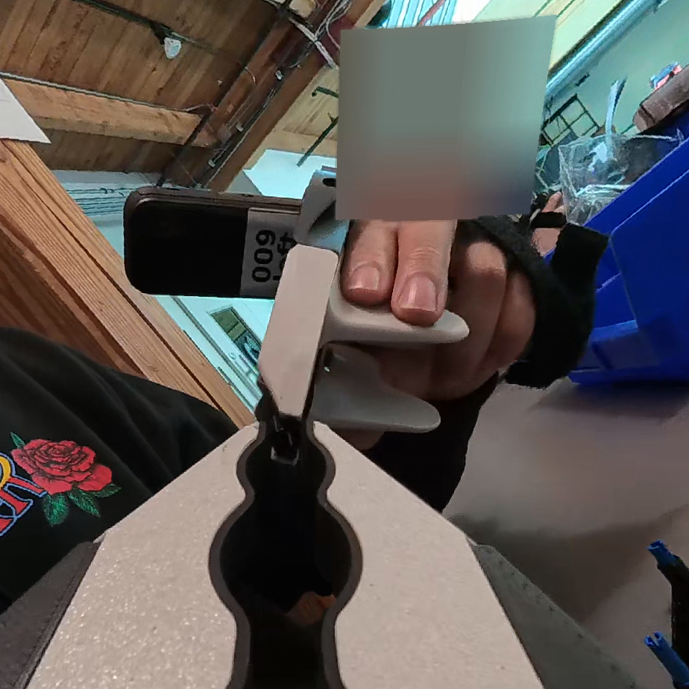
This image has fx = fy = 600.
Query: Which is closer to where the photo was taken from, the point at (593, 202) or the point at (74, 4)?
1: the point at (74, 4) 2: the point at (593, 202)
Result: 2
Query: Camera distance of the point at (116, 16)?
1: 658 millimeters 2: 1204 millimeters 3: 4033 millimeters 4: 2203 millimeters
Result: 3
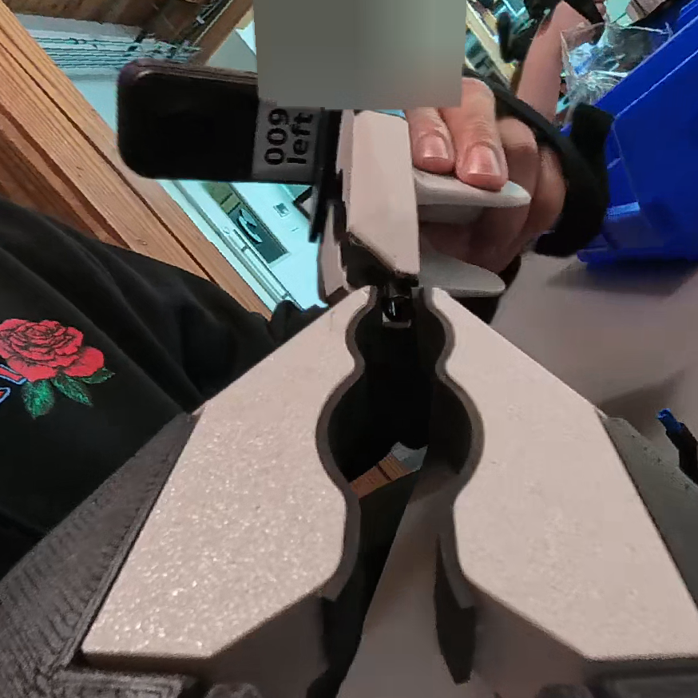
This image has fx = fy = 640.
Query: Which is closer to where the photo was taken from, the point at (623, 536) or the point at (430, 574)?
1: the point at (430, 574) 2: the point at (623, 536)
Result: 2
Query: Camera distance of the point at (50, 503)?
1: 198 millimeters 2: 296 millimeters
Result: 2
